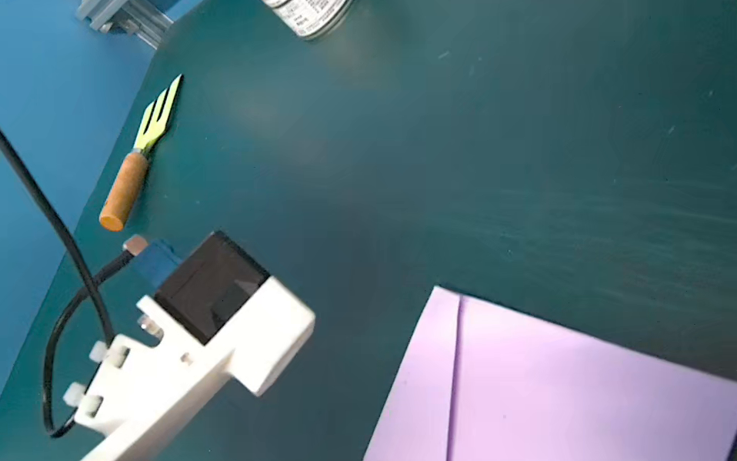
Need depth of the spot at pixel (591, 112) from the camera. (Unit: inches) About 8.2 in.
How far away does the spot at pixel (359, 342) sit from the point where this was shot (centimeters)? About 23.5 cm.
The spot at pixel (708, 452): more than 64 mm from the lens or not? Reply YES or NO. YES.
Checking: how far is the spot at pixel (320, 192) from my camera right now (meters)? About 0.311 m.
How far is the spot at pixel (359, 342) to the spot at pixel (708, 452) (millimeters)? About 140 mm.
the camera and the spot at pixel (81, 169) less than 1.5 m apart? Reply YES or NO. YES.
